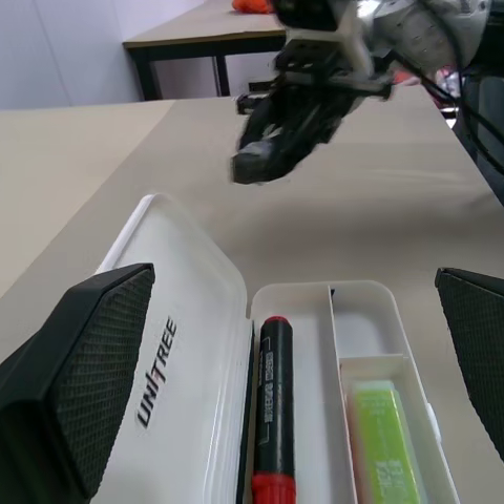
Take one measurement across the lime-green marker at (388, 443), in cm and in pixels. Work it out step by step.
Actual size ~ 2.7 cm
Edge pixels: (352, 448), (410, 440)
Size in the image = sqrt((410 - 352)**2 + (448 - 440)**2) = 59 px
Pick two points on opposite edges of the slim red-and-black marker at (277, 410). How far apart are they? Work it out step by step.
Actual size ~ 1.7 cm
Edge pixels: (257, 410), (292, 410)
Size in the image = 292 - 257 = 35 px
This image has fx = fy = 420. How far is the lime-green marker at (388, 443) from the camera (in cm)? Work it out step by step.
Depth = focal length * actual size / size in the image = 420 * 2.7 / 59 = 19.2 cm
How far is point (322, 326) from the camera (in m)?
0.26
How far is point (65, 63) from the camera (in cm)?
86.9
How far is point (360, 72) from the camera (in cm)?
27.4
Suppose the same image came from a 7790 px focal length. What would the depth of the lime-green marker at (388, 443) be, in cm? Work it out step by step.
Depth = focal length * actual size / size in the image = 7790 * 2.7 / 59 = 356.5 cm
